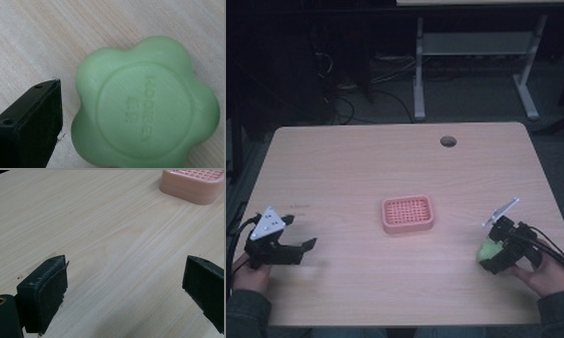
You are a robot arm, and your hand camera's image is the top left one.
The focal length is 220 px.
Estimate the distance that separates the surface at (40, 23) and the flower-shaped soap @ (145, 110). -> 3.1 in
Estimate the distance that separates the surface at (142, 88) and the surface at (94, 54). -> 1.1 in
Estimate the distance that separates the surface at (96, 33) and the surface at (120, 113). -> 2.2 in
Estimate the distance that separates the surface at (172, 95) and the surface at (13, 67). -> 3.5 in
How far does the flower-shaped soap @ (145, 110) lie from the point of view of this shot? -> 3.6 in
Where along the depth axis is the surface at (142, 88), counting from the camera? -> 3.6 in
